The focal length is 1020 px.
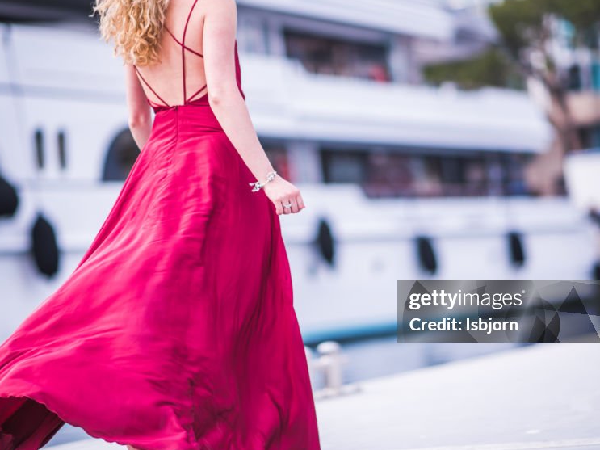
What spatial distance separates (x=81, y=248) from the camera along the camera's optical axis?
1230 centimetres

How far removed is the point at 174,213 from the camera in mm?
2930

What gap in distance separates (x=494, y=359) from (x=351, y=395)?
6.77 ft

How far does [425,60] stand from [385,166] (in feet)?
16.6

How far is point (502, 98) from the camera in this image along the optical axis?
22026mm

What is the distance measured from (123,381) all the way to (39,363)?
0.23 m

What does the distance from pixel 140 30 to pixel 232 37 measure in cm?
27

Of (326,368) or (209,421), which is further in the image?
(326,368)

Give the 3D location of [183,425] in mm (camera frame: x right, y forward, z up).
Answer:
(-304, 2682, -524)

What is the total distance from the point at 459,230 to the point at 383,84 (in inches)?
119

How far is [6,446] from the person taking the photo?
2926 mm

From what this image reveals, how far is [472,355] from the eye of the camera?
11736 mm

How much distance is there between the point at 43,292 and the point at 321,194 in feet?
18.1

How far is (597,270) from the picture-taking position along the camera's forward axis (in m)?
23.1

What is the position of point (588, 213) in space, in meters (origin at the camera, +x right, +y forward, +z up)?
(6.45, 22.74, 0.25)

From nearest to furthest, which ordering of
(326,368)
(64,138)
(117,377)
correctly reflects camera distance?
(117,377), (326,368), (64,138)

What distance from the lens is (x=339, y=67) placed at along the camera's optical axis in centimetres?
2000

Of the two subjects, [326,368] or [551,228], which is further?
[551,228]

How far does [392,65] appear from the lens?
20970 mm

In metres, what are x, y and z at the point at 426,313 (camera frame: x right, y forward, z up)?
(2.85, 22.92, -1.98)

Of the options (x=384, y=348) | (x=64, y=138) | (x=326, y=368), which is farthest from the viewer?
(x=384, y=348)

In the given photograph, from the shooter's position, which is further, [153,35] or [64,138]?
[64,138]

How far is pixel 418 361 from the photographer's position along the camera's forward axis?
11.9m
